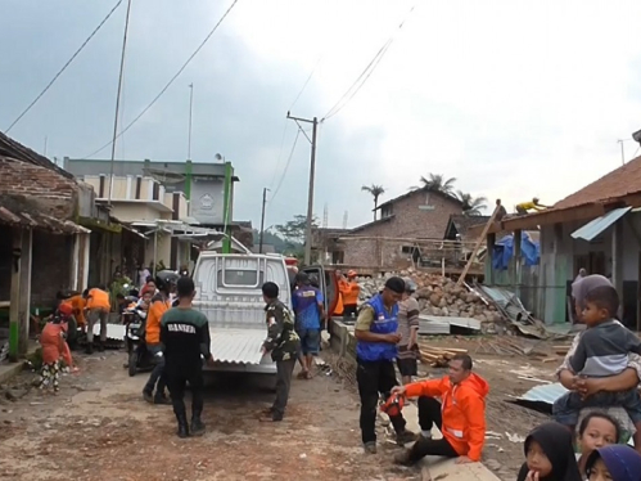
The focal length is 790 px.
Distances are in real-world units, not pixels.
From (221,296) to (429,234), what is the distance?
147 feet

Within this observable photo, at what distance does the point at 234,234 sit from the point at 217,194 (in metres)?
3.07

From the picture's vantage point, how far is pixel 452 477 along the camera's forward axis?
245 inches

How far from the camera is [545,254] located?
24.5m

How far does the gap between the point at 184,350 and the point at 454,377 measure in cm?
290

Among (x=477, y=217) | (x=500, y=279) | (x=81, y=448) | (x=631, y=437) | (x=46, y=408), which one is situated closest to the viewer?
(x=631, y=437)

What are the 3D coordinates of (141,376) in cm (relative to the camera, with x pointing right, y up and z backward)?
(-276, -210, -1213)

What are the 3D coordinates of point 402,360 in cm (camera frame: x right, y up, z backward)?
(90, -132, -869)

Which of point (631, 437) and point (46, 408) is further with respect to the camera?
point (46, 408)

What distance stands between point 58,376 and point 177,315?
3970 mm

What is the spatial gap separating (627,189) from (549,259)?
4.78 m

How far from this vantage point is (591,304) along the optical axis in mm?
4692

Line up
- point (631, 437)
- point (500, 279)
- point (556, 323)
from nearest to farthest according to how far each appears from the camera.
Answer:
1. point (631, 437)
2. point (556, 323)
3. point (500, 279)

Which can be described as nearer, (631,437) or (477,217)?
(631,437)

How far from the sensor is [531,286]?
77.4ft

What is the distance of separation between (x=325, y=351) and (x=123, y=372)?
493 centimetres

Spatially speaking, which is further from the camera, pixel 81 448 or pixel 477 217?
pixel 477 217

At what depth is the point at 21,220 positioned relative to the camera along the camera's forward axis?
1036cm

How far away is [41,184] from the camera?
17064mm

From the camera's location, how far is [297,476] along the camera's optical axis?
6.73 m

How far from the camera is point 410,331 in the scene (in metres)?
9.22

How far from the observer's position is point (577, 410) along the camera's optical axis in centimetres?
493

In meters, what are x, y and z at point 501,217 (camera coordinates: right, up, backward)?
(5.90, 0.73, -25.97)
